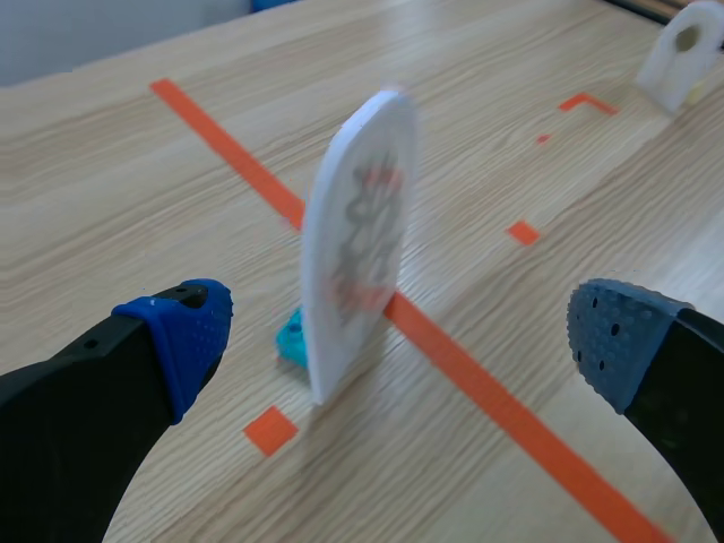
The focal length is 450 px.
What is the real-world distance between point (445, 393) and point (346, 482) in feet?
0.230

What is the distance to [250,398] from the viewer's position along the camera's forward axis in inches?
9.23

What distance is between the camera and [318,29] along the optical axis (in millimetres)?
473

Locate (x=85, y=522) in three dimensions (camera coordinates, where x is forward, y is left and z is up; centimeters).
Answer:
(7.0, 4.5, -3.9)

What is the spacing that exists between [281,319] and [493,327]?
12.8cm

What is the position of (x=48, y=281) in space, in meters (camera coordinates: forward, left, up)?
(0.268, 0.194, 0.000)

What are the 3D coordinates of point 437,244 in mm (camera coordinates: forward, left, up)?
(305, -49, 24)

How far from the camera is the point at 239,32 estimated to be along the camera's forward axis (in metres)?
0.460

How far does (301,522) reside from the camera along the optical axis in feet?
0.663

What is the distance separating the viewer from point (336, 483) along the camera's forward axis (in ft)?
0.698

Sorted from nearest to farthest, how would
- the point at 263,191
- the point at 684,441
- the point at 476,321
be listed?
the point at 684,441
the point at 476,321
the point at 263,191

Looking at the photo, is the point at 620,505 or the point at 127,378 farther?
the point at 620,505

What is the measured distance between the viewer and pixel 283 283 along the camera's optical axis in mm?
278

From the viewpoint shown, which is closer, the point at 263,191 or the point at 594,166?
the point at 263,191

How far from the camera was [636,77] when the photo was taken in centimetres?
45.1

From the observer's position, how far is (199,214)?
1.010 ft

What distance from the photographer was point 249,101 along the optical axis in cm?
38.9

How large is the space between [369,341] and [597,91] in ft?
1.213

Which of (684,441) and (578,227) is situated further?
(578,227)

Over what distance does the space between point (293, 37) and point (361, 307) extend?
0.364 metres

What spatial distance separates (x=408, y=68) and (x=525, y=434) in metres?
0.360

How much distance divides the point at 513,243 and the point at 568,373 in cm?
9.8

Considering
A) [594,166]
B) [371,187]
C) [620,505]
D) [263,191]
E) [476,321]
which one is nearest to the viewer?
[371,187]
